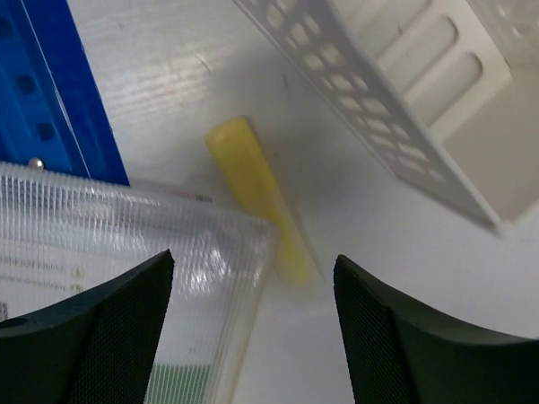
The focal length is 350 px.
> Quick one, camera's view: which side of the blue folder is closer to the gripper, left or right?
right
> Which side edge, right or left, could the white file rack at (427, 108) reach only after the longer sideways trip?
left
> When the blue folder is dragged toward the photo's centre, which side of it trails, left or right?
left
